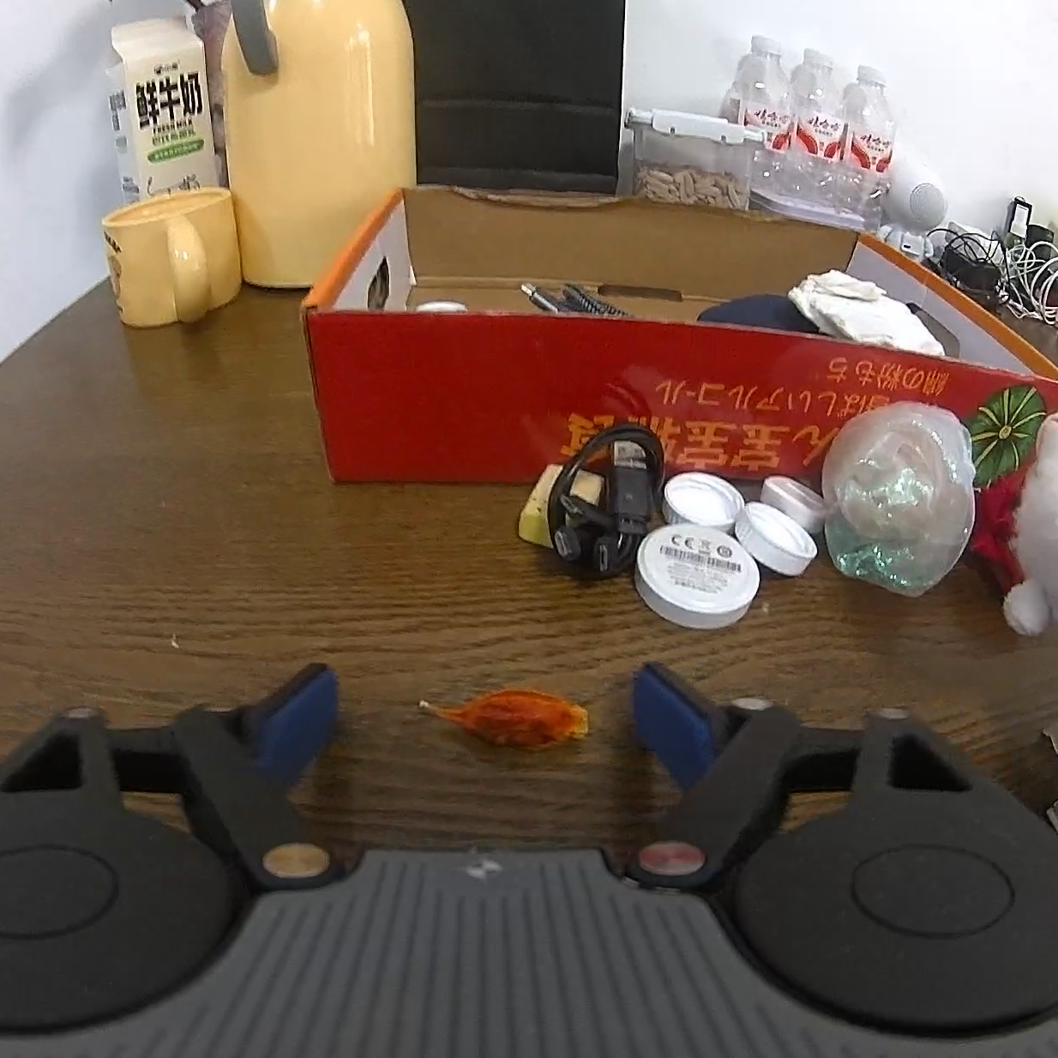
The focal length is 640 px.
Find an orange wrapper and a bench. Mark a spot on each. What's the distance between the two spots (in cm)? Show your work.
Orange wrapper: at (514, 718), depth: about 15.2 cm
Bench: at (148, 544), depth: about 21.5 cm
Offset in the image plane: about 13.8 cm
Depth offset = 21.5 - 15.2 = 6.3 cm
Straight-line distance = sqrt(offset in the image plane^2 + depth offset^2) = sqrt(13.8^2 + 6.3^2) = 15.2 cm
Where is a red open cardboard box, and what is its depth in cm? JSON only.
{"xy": [577, 407], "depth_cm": 21.6}
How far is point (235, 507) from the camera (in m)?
0.232
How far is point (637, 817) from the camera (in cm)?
14.1
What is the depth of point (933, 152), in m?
0.530
